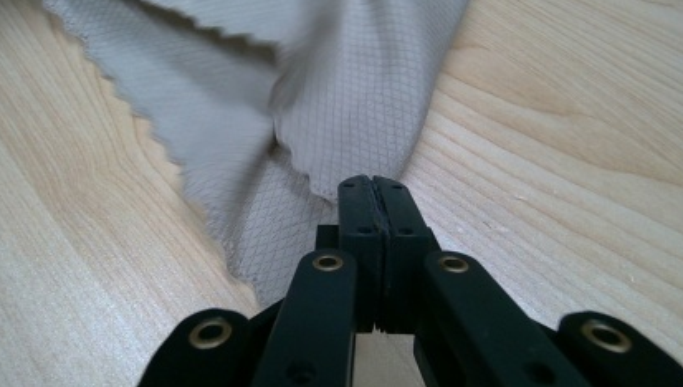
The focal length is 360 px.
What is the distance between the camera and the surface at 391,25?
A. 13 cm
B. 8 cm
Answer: A. 13 cm
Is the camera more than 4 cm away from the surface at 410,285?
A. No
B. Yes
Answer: B. Yes
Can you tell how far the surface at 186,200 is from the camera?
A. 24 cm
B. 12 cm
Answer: B. 12 cm
